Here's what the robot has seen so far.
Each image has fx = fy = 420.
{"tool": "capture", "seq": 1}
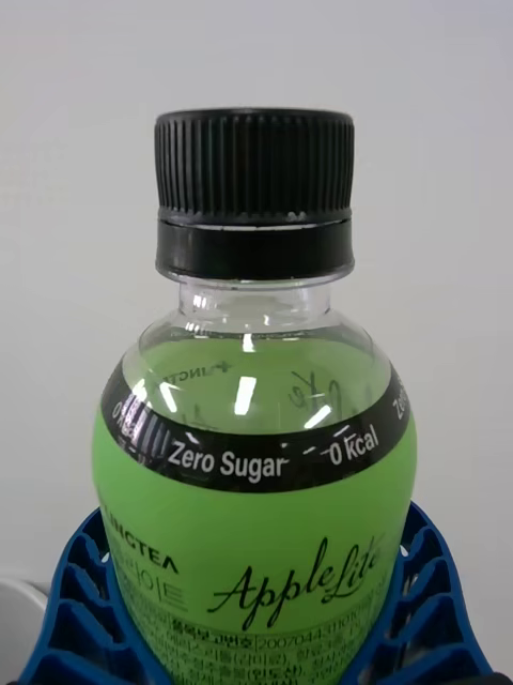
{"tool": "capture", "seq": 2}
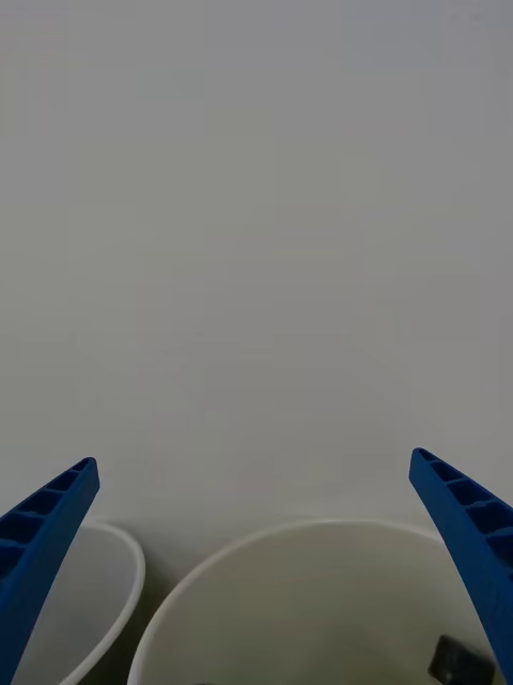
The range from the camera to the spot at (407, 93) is 25.5 cm.
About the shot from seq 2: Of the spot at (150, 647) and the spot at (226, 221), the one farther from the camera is the spot at (226, 221).
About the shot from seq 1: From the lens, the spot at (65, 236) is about 23.6 cm away.
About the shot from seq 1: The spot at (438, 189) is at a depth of 22.6 cm.
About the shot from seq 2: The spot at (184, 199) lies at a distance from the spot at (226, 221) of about 3.3 cm.
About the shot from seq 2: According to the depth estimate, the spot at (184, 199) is 28.6 cm from the camera.
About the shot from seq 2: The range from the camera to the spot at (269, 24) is 26.5 cm.
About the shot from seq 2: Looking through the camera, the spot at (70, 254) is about 29.9 cm away.
